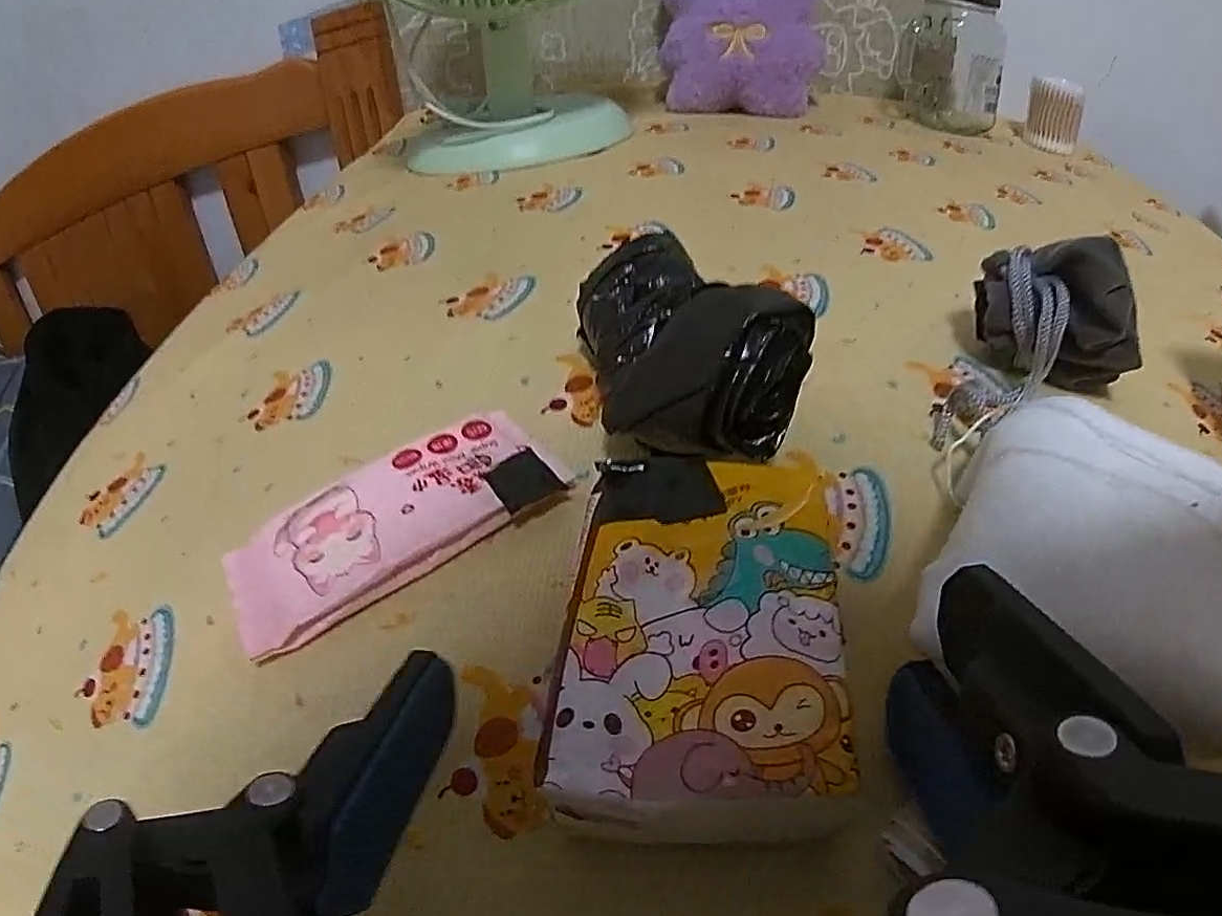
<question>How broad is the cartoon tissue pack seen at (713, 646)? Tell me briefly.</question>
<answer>4.8 centimeters or so.</answer>
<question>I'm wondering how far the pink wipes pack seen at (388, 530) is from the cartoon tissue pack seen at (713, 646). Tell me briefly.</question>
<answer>I get 8.6 centimeters.</answer>
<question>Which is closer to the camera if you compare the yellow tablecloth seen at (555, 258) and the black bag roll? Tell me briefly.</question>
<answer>Looks like the black bag roll.</answer>
